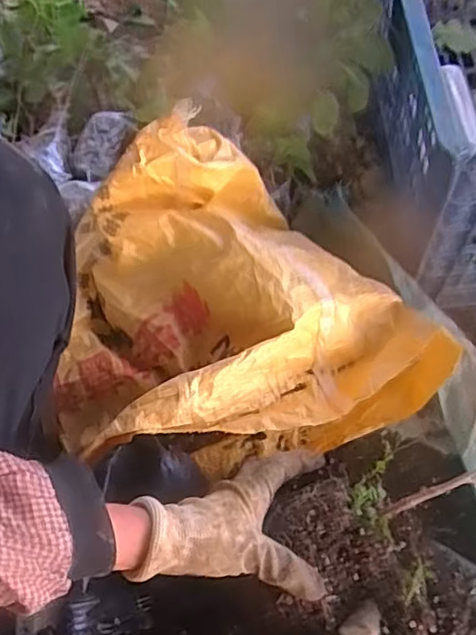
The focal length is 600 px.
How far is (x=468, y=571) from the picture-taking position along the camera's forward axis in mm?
519

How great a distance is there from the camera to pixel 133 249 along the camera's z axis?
1.958 feet

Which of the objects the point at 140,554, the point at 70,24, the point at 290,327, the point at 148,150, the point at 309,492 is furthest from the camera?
the point at 70,24

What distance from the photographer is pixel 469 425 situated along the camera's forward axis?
558 millimetres

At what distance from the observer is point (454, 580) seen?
504mm

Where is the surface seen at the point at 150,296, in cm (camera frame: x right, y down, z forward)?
(-8.8, -1.9, 60.1)

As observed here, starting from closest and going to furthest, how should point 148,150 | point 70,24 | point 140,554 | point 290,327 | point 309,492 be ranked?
point 140,554, point 309,492, point 290,327, point 148,150, point 70,24

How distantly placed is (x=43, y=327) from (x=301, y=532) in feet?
0.77

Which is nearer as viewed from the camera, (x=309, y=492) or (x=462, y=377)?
(x=309, y=492)

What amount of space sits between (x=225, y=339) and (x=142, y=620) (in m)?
0.26

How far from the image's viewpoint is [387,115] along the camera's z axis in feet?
2.55

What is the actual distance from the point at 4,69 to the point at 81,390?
0.62m

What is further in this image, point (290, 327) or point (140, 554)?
point (290, 327)

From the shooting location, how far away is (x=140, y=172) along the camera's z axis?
1.870 ft

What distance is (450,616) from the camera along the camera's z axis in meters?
0.48

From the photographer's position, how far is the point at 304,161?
2.528 feet

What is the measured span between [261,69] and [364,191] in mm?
209

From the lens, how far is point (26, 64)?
91.0 cm

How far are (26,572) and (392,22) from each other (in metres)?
0.66

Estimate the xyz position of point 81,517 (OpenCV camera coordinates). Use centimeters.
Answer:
(-9.9, 12.7, 36.6)

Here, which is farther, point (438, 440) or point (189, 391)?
point (438, 440)

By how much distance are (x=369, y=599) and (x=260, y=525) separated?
0.334 feet

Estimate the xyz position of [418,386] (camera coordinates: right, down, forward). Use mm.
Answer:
(160, 64, 543)
